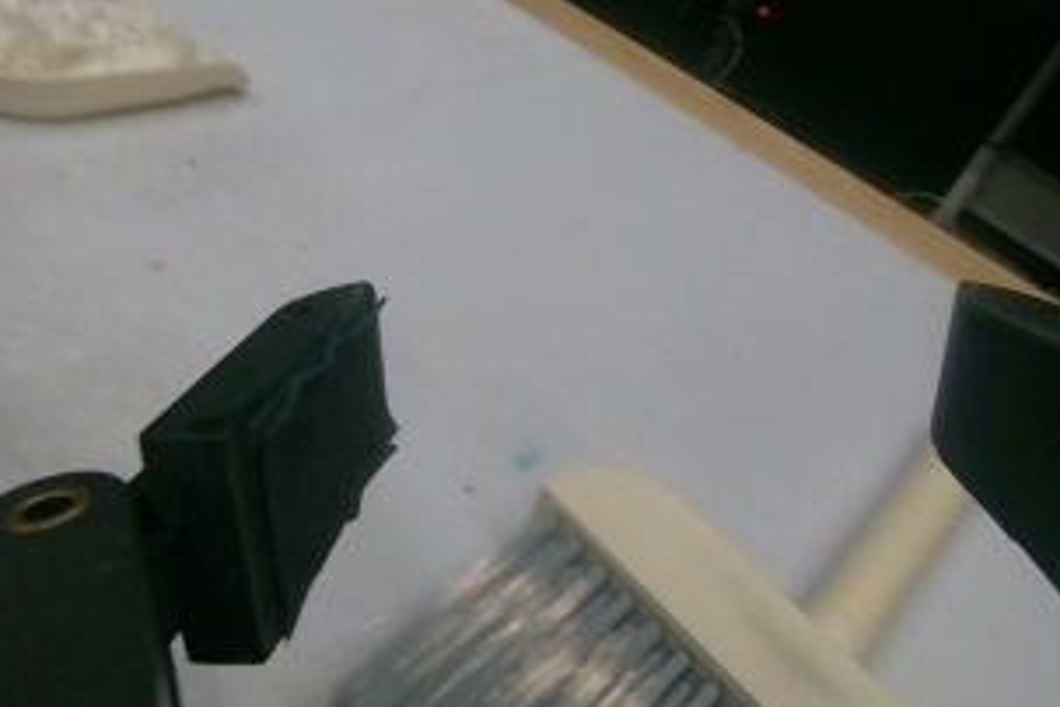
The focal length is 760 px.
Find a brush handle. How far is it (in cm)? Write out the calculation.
Pixel: (872, 579)
Opposite edges: (865, 532), (923, 572)
Span in pixels = √((923 - 865)² + (572 - 532)²) = 70 px
Actual span ≈ 2.1 cm
Distance = focal length · actual span / span in pixels = 760 · 2.1 / 70 = 22.8 cm
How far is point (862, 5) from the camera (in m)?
1.803
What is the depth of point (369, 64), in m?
0.397
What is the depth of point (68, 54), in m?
0.287
